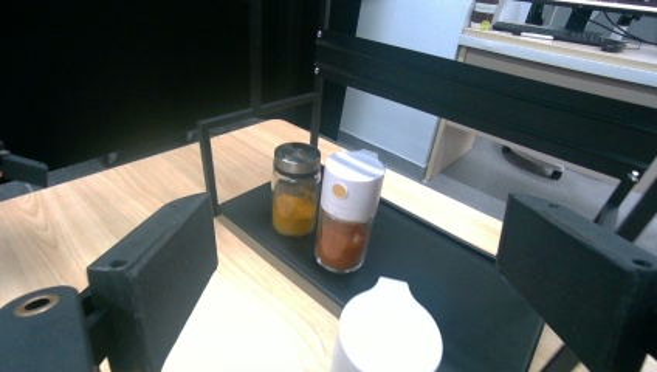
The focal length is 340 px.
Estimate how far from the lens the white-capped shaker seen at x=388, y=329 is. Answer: 7.5 inches
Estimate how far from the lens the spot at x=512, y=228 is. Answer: 3.8 inches
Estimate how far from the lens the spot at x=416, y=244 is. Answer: 17.4 inches
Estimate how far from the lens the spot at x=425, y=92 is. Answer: 15.3 inches
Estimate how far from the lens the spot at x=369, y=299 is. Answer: 8.1 inches
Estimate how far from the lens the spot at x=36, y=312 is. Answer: 2.1 inches
